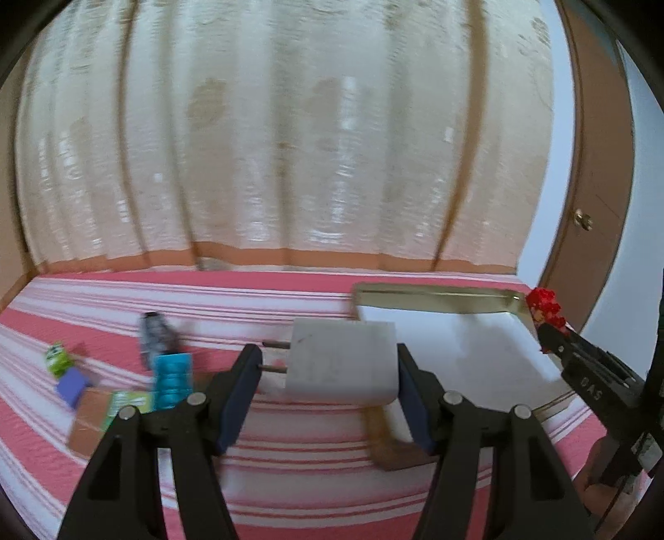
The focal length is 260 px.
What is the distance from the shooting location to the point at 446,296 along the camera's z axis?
0.33 m

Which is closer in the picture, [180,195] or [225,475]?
[225,475]

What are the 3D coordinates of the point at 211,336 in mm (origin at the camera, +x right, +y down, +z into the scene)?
(-130, 59, 268)

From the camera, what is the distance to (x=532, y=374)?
0.23m

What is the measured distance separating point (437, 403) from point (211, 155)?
1.254 ft

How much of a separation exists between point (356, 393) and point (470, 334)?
27.7 cm

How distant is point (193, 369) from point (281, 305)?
146mm

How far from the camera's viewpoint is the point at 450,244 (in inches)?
16.60

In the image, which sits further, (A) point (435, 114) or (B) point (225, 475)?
(A) point (435, 114)

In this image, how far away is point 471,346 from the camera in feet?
0.91

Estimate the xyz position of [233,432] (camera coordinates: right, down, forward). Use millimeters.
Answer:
(-31, 50, 71)

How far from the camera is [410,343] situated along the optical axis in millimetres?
277

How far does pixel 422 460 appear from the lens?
15.1 cm

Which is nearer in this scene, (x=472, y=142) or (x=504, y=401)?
(x=504, y=401)

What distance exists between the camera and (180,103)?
268 mm

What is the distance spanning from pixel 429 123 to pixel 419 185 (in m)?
0.10

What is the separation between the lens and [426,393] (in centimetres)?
7.8

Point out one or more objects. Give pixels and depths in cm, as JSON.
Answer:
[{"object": "white charger", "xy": [340, 362], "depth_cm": 10.0}, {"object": "bed", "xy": [291, 490], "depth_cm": 13.8}]
